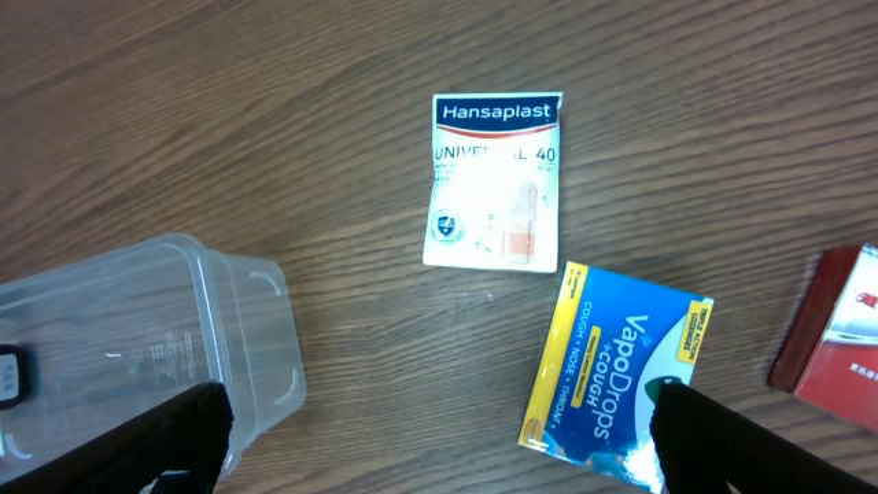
With respect to the gripper tips, the lateral displacement of the box at (x=629, y=323) is 108 mm to the right.
In the pointing direction, the distance still to close between the jaws and the box at (x=629, y=323) is 137 mm.
The lateral offset of the container at (x=157, y=317) from the gripper fingertips is 223 mm to the left.
